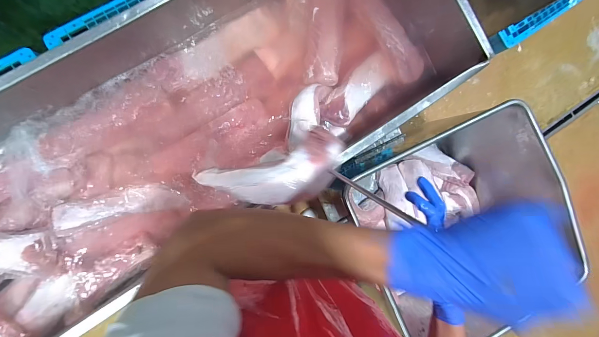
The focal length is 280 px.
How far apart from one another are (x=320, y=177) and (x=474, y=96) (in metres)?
1.49

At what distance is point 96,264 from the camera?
0.93 meters

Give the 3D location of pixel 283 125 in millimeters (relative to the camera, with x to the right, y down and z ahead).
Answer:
(-57, -156, 1027)

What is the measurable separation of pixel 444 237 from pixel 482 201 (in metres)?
1.27

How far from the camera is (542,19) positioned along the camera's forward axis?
1548 millimetres

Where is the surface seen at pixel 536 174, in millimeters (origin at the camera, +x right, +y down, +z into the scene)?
(827, 21, 988)

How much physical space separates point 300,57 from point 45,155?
0.89 meters

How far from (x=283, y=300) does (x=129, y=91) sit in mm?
933

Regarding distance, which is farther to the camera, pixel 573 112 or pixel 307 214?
pixel 573 112

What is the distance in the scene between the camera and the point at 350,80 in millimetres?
1040

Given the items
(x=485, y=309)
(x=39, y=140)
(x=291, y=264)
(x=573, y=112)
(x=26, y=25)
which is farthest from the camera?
(x=573, y=112)

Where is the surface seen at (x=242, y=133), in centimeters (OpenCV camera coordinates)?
(-19.6, -12.1, 97.9)

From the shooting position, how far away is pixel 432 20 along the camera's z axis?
0.99m

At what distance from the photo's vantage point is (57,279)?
2.941 ft

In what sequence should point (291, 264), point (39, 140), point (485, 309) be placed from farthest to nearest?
point (39, 140), point (291, 264), point (485, 309)

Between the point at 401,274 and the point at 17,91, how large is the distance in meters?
1.09

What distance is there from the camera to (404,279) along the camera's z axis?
0.23 meters

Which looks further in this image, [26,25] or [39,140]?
[26,25]

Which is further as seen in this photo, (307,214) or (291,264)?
(307,214)

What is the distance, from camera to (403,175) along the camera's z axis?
1252 millimetres

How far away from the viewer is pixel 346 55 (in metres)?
1.05

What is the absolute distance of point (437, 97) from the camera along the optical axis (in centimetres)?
82.2

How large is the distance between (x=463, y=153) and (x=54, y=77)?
1538 mm
